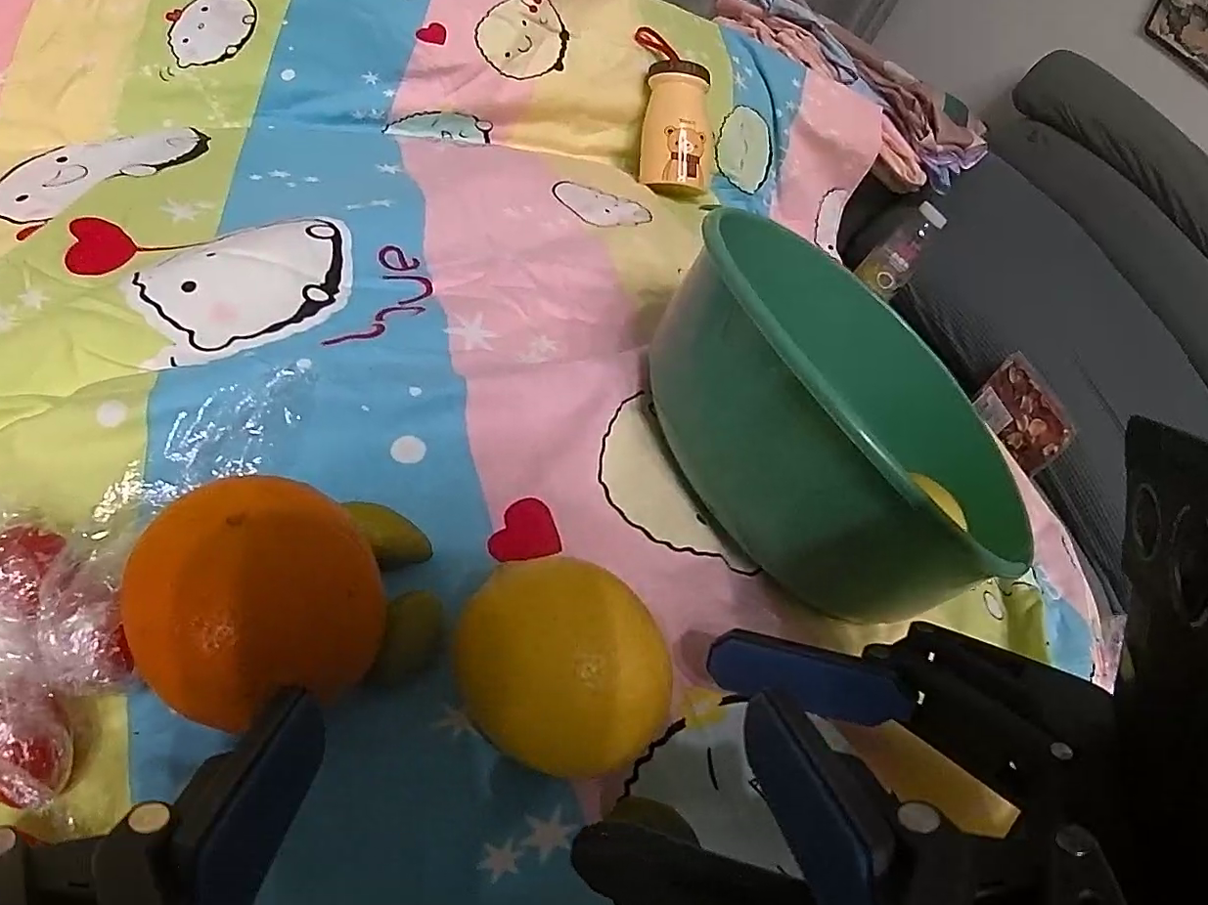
Toward the bowl at <810, 416>, the orange at <255, 584> must move in the image in this vertical direction: up.
the location of the orange at <255, 584> relative to the fruit at <559, 655>, in camera left/right, up/down, forward/back: 6.3 cm left, 1.7 cm up and 1.9 cm back
Since the orange at <255, 584> won't move, the bowl at <810, 416> must go to the left in the image to meet it.
